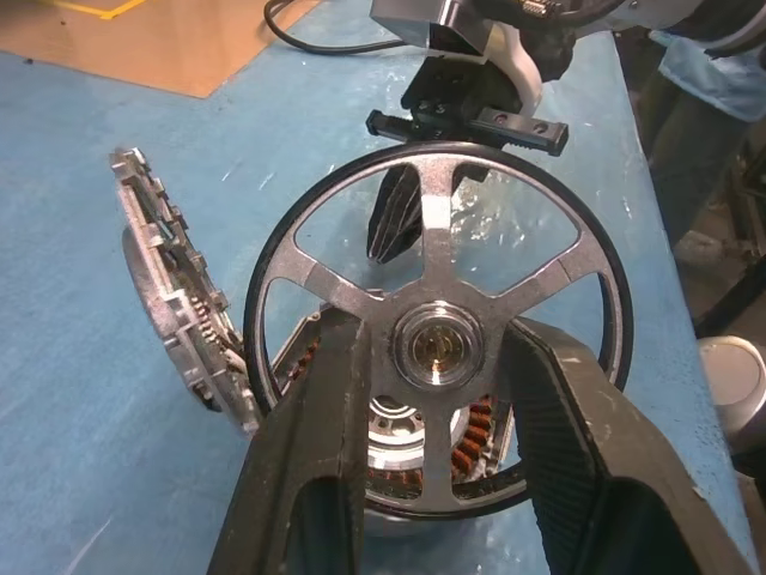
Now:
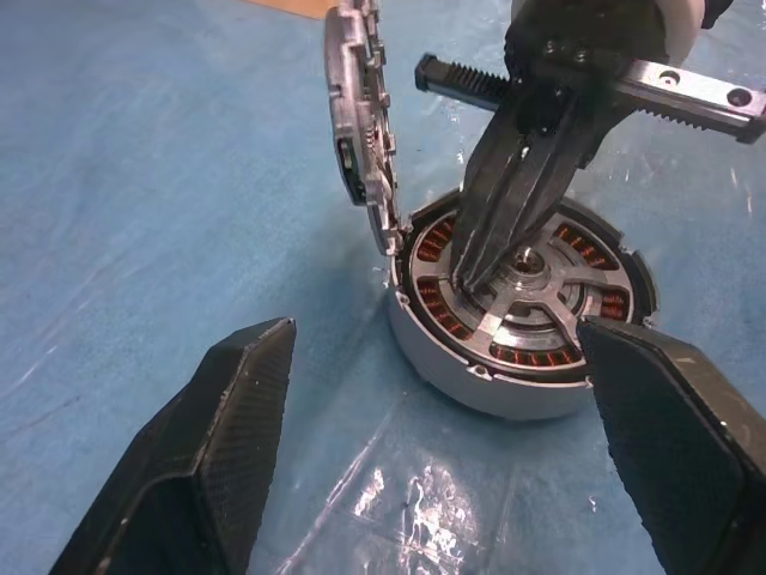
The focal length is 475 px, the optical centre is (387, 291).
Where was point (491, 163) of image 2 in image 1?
moved
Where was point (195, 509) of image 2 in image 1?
on the gripper
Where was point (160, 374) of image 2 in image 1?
[45, 524]
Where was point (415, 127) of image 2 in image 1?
hidden
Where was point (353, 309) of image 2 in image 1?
hidden
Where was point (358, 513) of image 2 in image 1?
out of view
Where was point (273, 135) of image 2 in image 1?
hidden
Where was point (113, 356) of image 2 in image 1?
out of view
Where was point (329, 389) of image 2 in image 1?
[224, 511]
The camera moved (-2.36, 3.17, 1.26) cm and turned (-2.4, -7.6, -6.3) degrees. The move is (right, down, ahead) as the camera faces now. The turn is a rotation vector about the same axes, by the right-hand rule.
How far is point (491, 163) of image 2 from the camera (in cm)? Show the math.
Match in image 1: it moved, so can't triangulate
Depth by eye: about 14.5 cm
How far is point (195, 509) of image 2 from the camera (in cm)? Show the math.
Match in image 1: it moves with the camera, so can't triangulate
Depth by eye: about 6.1 cm
